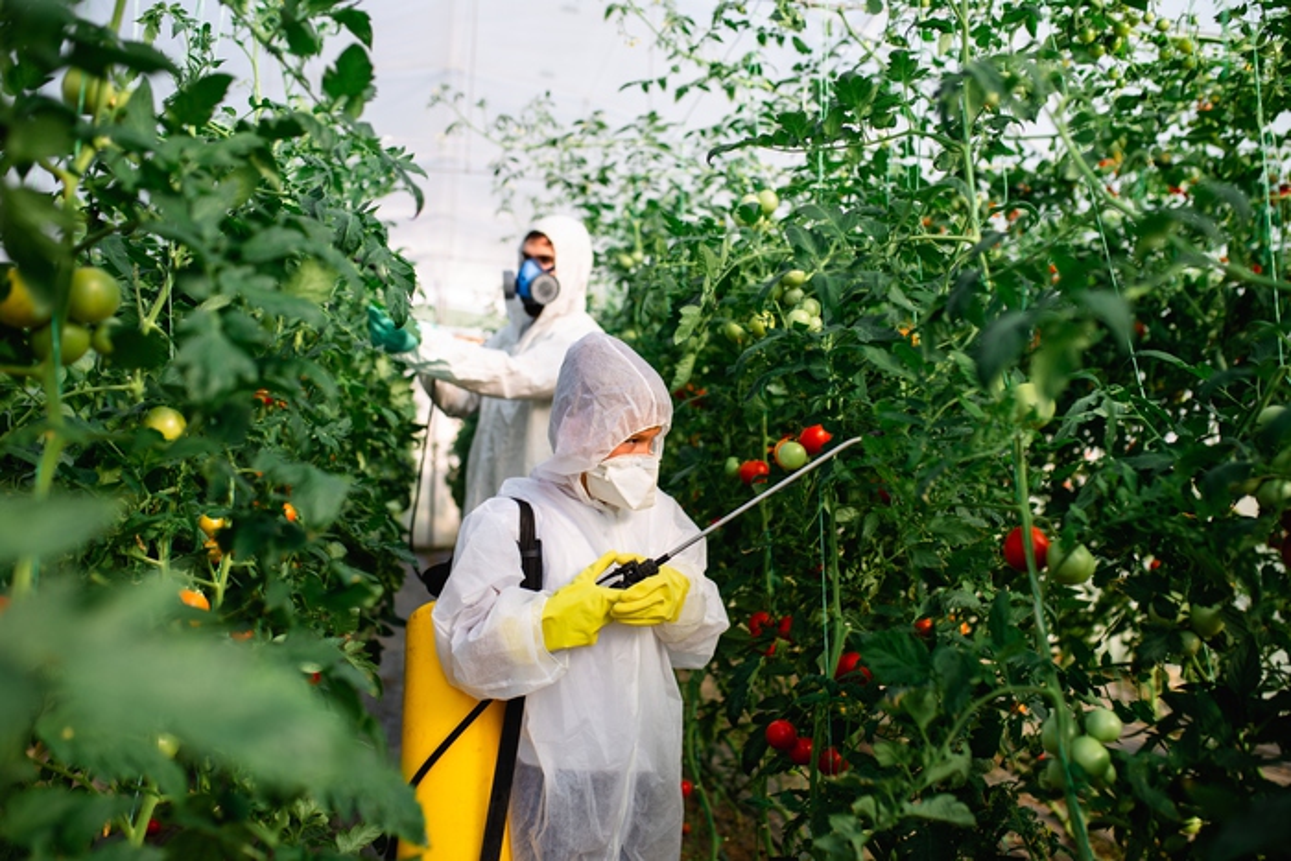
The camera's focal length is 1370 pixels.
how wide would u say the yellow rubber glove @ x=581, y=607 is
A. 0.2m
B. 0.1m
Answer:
B
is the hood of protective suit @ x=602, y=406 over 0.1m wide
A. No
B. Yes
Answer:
B
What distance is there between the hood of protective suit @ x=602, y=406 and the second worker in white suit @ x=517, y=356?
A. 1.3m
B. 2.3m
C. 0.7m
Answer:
A
